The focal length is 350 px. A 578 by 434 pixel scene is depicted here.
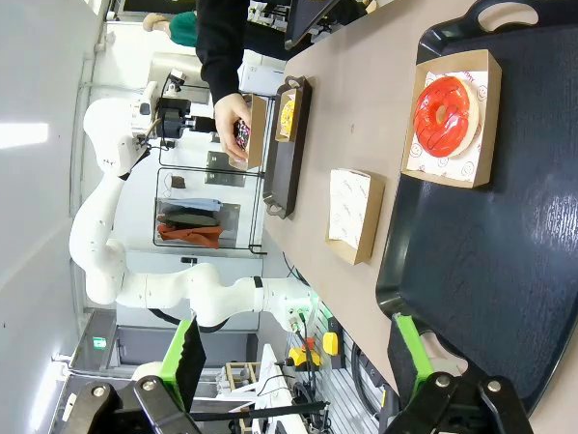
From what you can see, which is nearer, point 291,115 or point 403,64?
point 403,64

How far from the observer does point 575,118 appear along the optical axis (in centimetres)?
21.9

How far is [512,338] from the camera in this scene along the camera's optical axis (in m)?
0.269

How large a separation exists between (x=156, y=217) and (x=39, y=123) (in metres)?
1.991

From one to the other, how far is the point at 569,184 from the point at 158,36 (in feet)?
15.335

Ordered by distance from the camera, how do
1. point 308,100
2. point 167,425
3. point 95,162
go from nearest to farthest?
point 167,425
point 308,100
point 95,162

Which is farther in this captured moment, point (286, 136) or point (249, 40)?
point (249, 40)

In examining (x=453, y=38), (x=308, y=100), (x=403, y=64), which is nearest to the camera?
(x=453, y=38)

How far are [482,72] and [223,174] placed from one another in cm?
423.3

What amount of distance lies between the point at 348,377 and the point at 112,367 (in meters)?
4.211

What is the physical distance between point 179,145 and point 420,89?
162.56 inches

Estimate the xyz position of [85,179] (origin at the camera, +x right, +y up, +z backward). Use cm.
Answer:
(-253.1, 48.5, -384.2)

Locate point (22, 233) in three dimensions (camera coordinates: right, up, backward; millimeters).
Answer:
(-2283, -120, -2390)

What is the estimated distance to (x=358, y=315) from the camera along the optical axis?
0.565 m

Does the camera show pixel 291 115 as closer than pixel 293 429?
Yes

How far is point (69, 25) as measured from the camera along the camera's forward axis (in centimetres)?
266.4

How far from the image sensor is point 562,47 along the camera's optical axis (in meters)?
0.223

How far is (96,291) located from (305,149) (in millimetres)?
680

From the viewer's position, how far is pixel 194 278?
103.8 cm

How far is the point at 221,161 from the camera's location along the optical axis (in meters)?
4.349

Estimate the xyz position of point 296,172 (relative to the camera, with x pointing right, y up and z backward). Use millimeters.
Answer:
(20, 116, -907)

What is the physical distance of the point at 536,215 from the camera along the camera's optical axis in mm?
260

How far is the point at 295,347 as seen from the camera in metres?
1.078
